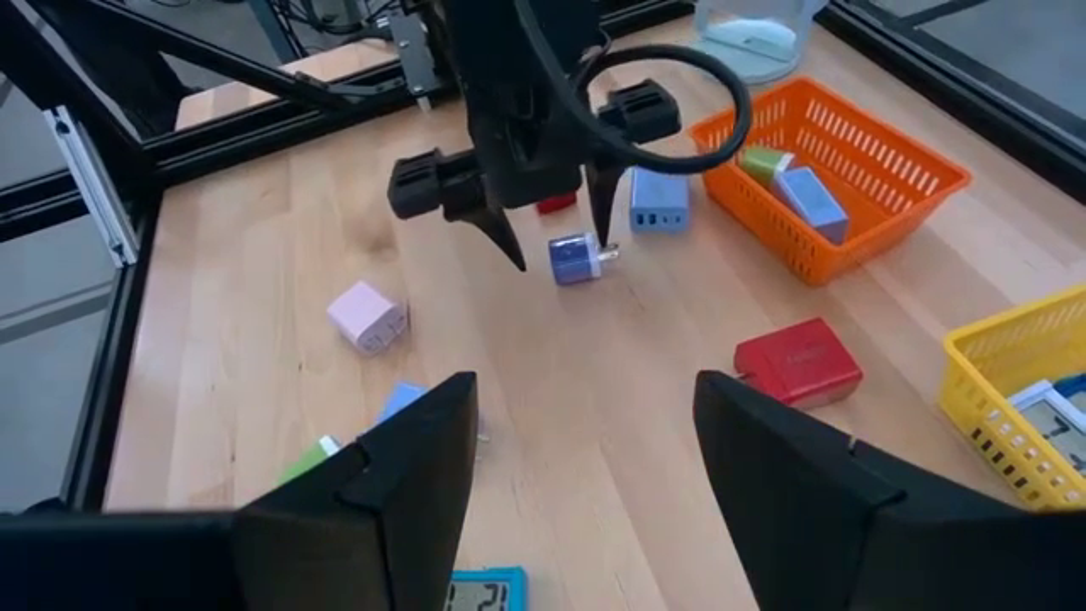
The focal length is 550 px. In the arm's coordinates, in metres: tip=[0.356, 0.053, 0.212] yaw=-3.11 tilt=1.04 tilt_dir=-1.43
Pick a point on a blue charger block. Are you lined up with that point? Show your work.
Blue charger block: pixel (662, 189)
Where the gripper would land if lowered straight down: (643, 604)
Offset right in the image ≈ 0.047 m
Offset up in the image ≈ 0.279 m
Image right, in the arm's axes = (cos(yaw), sin(yaw)) = (cos(-3.11), sin(-3.11)) = (-1.000, -0.032)
Image up, in the arm's axes = (-sin(yaw), cos(yaw)) = (0.032, -1.000)
Move = offset right × image right + offset up × image up = 0.047 × (-1.000, -0.032) + 0.279 × (0.032, -1.000) = (-0.038, -0.281) m
Goal = tip + move = (0.356, 0.053) + (-0.038, -0.281) = (0.318, -0.228) m
Distance to move = √((-0.038)² + (-0.281)²) = 0.284 m
Lined up (within 0.02 m)? 0.284 ≥ 0.02, so no
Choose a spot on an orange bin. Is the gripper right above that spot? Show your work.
Orange bin: pixel (888, 177)
Where the gripper would land if lowered straight down: (643, 604)
Offset right in the image ≈ 0.206 m
Offset up in the image ≈ 0.264 m
Image right, in the arm's axes = (cos(yaw), sin(yaw)) = (cos(-3.11), sin(-3.11)) = (-1.000, -0.032)
Image up, in the arm's axes = (-sin(yaw), cos(yaw)) = (0.032, -1.000)
Move = offset right × image right + offset up × image up = 0.206 × (-1.000, -0.032) + 0.264 × (0.032, -1.000) = (-0.198, -0.271) m
Goal = tip + move = (0.356, 0.053) + (-0.198, -0.271) = (0.158, -0.218) m
Distance to move = √((-0.198)² + (-0.271)²) = 0.336 m
Lined up (within 0.02 m)? 0.336 ≥ 0.02, so no
